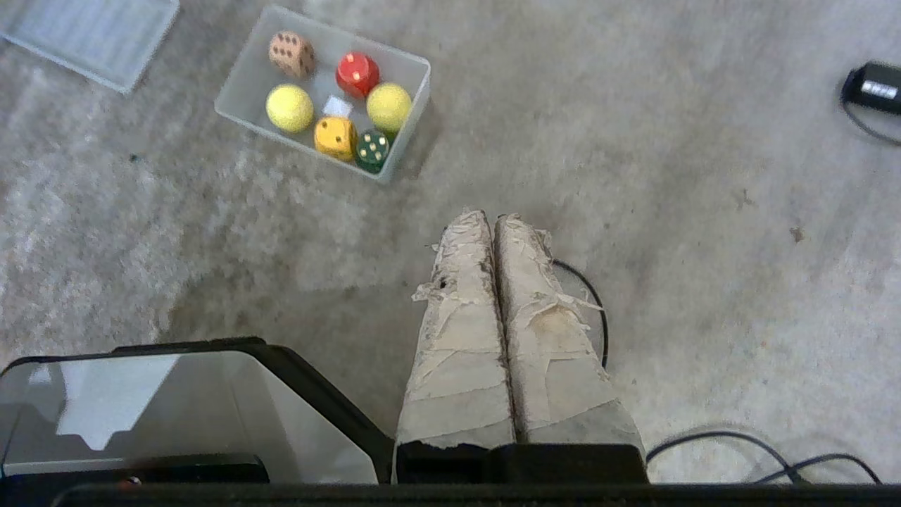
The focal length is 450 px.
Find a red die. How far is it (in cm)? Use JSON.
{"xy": [357, 69], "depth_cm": 64.6}
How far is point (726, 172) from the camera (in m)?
0.641
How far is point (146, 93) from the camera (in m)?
0.730
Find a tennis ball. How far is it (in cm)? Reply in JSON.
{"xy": [289, 103], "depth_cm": 64.0}
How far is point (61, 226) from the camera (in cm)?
71.1
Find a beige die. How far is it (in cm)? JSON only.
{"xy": [289, 46], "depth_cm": 66.1}
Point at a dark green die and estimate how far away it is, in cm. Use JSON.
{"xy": [370, 153], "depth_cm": 62.9}
